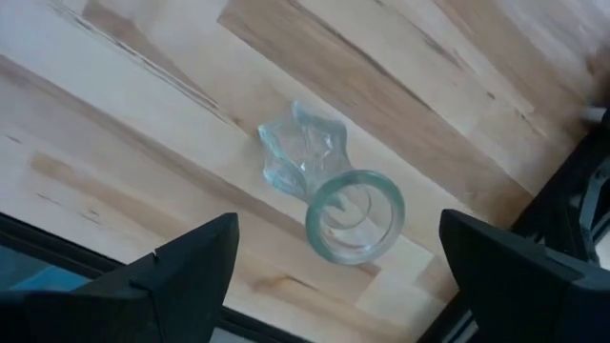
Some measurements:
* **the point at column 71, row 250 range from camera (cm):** 21.7
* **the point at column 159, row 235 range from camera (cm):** 22.7
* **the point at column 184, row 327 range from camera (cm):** 7.1
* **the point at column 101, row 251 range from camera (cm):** 22.2
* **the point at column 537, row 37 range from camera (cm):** 24.2
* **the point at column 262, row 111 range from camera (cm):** 21.7
